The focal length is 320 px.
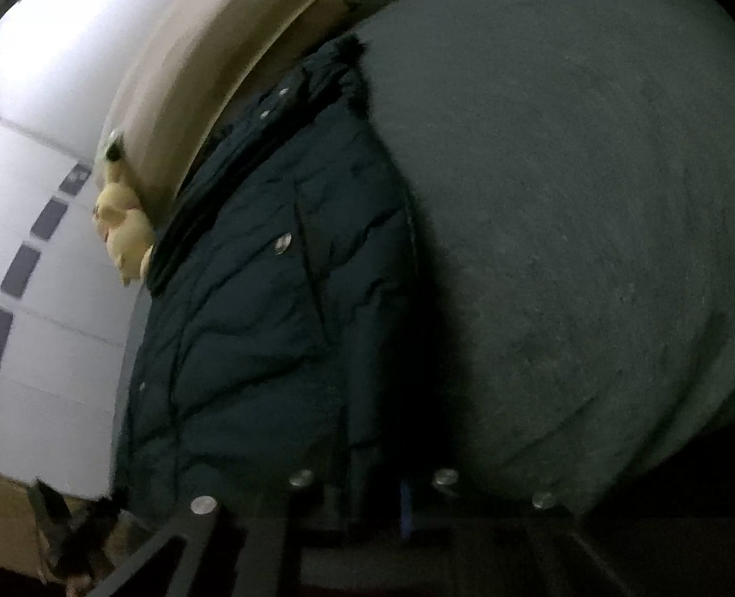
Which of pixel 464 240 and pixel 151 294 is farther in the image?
pixel 151 294

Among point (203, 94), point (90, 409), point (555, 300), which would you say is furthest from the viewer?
point (90, 409)

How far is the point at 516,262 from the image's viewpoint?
113mm

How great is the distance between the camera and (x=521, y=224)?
0.386ft

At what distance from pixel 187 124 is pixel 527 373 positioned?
888mm

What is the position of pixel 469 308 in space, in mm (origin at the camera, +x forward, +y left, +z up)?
(119, -39, -3)

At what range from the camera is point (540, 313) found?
0.100 m

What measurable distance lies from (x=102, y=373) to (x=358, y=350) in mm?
1582

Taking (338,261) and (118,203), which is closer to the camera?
(338,261)

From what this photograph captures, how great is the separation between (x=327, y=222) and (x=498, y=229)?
92 millimetres

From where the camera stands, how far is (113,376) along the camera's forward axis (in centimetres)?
113.5

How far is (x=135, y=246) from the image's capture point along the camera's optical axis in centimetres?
67.0

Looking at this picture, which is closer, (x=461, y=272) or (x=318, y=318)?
(x=461, y=272)

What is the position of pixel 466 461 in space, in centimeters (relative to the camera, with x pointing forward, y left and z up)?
(9.5, -3.4, -5.4)

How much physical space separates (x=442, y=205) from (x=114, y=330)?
5.527ft

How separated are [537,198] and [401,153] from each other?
96mm

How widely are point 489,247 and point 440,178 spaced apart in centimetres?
5.3

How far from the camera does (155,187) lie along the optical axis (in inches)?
29.95

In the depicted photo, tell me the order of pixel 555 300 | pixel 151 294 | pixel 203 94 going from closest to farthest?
pixel 555 300 < pixel 151 294 < pixel 203 94

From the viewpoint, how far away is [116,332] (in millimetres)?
1242

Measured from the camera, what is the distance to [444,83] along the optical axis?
19.1 cm

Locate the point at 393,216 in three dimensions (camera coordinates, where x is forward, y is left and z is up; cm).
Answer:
(15.1, -1.2, 3.9)

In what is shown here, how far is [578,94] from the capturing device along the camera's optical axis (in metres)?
0.118
